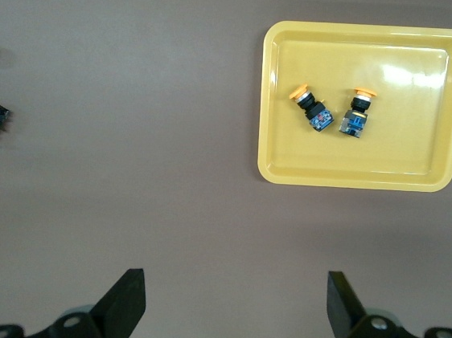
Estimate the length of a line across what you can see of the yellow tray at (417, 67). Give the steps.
Real span ≈ 26.3 cm
Opposite edges: (361, 187), (369, 26)
Span in pixels = sqrt((369 - 361)^2 + (187 - 26)^2) = 161 px
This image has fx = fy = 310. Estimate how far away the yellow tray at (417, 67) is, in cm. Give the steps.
Distance from the camera = focal length * real span / span in pixels = 310 * 26.3 / 161 = 50.6 cm
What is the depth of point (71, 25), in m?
0.525
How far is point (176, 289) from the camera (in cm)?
60.6
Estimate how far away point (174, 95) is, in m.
0.541
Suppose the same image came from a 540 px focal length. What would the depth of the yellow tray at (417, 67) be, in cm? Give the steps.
Distance from the camera = focal length * real span / span in pixels = 540 * 26.3 / 161 = 88.2 cm
